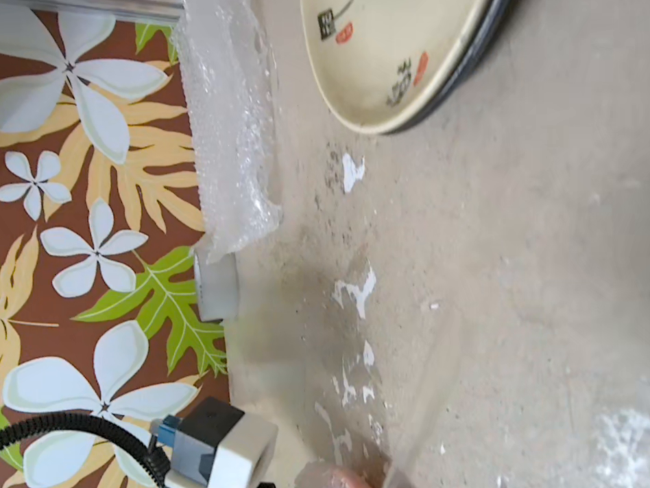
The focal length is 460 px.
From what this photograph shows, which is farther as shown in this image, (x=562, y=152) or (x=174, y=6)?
(x=174, y=6)

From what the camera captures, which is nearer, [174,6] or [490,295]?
[490,295]

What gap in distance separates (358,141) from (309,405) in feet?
0.704

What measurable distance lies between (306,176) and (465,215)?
0.188 metres

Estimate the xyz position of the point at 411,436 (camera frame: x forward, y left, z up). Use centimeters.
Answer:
(22.1, -4.4, -8.9)

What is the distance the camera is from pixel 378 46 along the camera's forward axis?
20.5cm

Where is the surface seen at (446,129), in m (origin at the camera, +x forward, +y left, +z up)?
(0.180, -0.049, 0.042)

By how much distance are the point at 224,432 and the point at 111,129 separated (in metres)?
0.681

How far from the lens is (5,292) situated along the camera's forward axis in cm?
73.8

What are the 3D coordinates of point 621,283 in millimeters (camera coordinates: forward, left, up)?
(113, -78, -10)

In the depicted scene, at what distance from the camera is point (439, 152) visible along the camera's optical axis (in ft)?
0.610

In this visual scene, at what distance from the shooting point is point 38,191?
761 millimetres

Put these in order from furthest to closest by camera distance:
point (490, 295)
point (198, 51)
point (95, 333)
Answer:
point (95, 333), point (198, 51), point (490, 295)

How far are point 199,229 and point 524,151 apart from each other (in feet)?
2.481

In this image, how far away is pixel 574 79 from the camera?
12.4cm

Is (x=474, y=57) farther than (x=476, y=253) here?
No

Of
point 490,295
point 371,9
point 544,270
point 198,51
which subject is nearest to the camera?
point 544,270

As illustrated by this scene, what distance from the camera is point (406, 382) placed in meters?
0.223

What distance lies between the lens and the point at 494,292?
0.159 meters

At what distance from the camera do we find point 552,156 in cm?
13.2

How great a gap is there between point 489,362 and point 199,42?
1.256 feet

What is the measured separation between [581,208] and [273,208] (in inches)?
11.98

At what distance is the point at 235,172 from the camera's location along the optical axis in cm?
44.9
